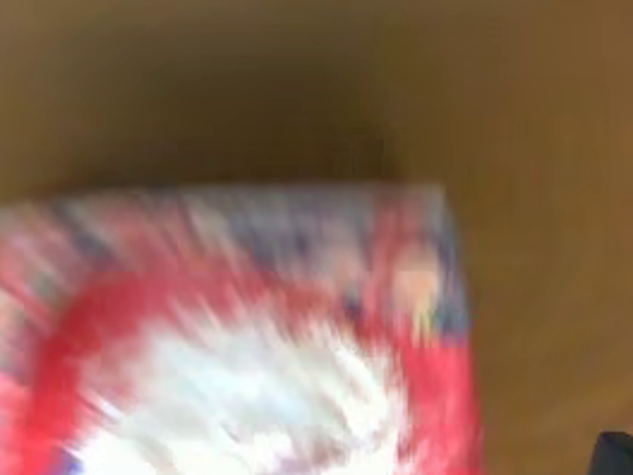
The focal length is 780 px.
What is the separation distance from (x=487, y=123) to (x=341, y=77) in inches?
2.16

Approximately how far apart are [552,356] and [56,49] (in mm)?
200

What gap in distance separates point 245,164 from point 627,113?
5.63 inches

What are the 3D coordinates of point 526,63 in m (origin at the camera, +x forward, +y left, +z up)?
(0.306, -0.075, 0.064)

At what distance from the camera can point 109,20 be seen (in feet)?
0.90

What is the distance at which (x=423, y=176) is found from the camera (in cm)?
28.4

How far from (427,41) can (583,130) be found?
0.06 metres

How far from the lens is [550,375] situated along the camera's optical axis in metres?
0.27

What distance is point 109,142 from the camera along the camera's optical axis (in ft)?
0.86

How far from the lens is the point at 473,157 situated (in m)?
0.29

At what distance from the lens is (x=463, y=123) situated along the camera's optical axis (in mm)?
293

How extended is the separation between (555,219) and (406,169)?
0.05 meters

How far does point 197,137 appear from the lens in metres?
0.27

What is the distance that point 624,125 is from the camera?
30.7cm

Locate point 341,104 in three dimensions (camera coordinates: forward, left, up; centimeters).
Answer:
(28.5, -0.8, 4.8)

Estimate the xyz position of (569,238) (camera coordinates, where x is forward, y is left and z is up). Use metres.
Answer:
(0.290, -0.085, 0.000)

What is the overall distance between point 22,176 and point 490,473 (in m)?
0.18

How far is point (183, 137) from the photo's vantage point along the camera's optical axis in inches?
10.53
